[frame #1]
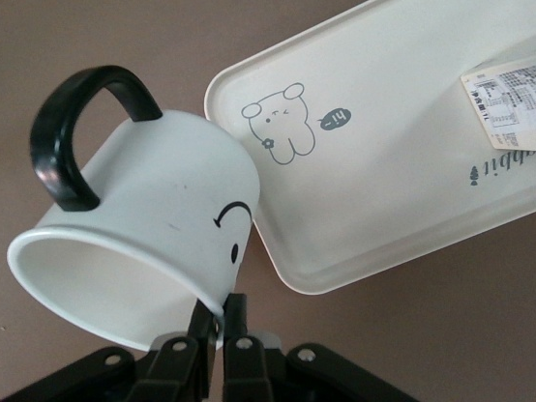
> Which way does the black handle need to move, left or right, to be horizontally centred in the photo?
right
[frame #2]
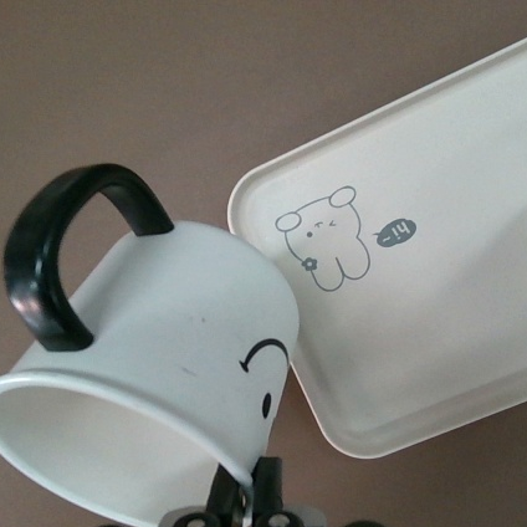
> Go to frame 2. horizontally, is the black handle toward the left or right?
left
